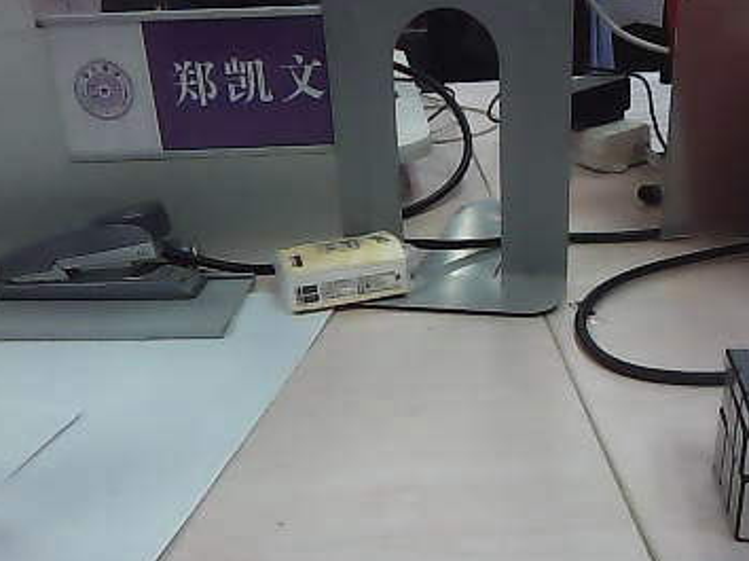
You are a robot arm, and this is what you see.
Input: Filling the blank in 'the stapler is to the ___ of the purple sign', which word makes it false, left or right?
Output: right
Input: If detections are sorted by top-left-origin y in descending order, which comes first, the stapler or the purple sign?
Output: the stapler
Input: If the arm is centered on the stapler and needs to be centered on the purple sign, does it move left or right in the camera view?
Output: right
